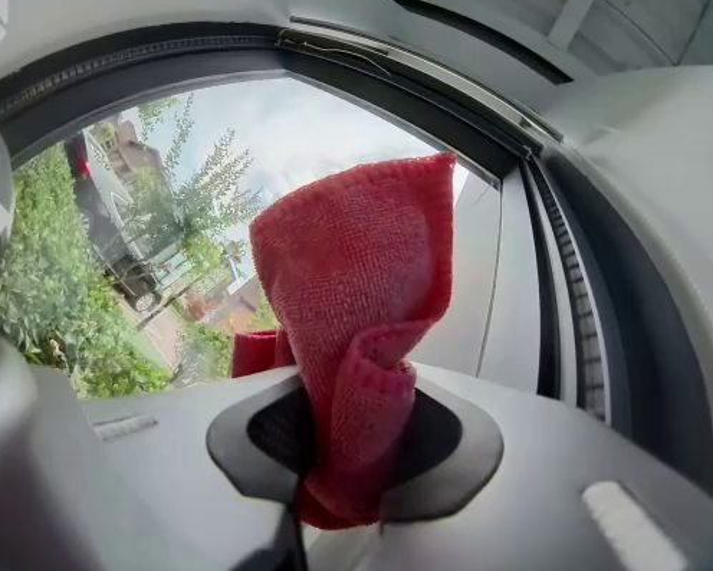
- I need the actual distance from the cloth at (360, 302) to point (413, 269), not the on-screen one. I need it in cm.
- Close to 2.1 centimeters.
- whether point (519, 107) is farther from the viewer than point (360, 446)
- yes
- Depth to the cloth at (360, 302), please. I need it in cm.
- 7.0 centimeters, roughly.
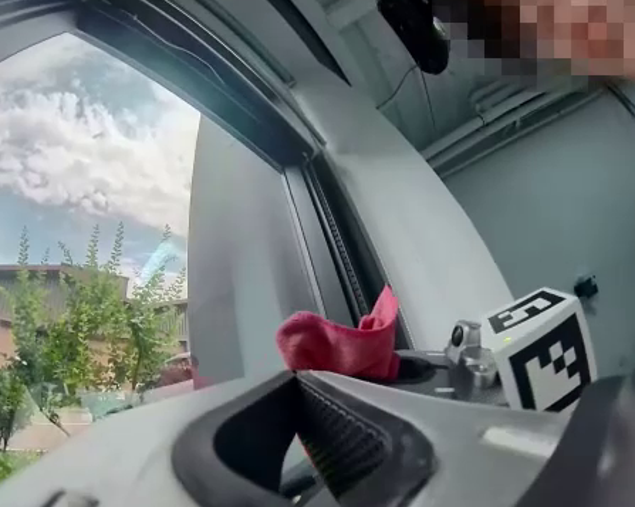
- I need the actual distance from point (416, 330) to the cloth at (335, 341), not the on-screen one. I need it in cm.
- Close to 35.7 centimeters.
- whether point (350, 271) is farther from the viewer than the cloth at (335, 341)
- yes
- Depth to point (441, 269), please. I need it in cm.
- 43.1 centimeters, roughly.
